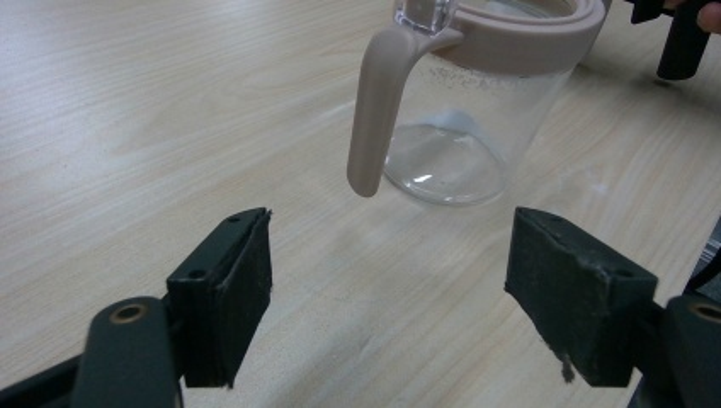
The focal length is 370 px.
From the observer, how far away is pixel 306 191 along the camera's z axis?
0.191 m

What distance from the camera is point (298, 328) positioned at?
144 millimetres

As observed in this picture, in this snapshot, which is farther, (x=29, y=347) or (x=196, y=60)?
(x=196, y=60)

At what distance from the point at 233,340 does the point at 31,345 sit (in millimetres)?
112

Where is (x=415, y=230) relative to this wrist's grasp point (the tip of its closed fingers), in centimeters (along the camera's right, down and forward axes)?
(1.7, 0.7, 6.8)

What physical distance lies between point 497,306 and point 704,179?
0.577ft

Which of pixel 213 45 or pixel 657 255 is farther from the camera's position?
pixel 213 45

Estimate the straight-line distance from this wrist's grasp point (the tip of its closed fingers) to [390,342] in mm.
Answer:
56

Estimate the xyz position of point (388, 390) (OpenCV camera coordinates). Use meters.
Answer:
(0.011, 0.067, 0.132)

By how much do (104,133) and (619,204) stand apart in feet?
0.952

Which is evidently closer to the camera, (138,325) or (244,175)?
(138,325)

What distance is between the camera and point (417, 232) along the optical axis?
0.180m

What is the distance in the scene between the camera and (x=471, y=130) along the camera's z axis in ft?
0.520

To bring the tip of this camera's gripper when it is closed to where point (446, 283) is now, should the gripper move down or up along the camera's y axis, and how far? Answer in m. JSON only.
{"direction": "down", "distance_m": 0.029}

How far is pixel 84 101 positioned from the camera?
0.725 feet

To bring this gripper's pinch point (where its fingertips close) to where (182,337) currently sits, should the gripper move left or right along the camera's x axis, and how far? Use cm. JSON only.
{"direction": "left", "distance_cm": 4.3}

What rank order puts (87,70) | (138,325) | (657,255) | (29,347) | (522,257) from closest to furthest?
(138,325) < (522,257) < (29,347) < (657,255) < (87,70)

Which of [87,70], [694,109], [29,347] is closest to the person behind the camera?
[29,347]

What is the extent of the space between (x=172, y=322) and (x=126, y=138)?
177 millimetres

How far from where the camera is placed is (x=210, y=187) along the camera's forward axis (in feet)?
0.611

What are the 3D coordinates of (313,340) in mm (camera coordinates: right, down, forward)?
(-17, 53, 141)

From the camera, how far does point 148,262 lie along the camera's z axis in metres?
0.157

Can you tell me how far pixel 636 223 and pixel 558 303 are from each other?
15.8cm

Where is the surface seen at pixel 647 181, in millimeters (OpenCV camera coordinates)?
(172, -13, 218)

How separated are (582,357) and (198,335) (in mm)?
74

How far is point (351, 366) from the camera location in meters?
0.136

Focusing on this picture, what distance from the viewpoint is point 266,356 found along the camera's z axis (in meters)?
0.136
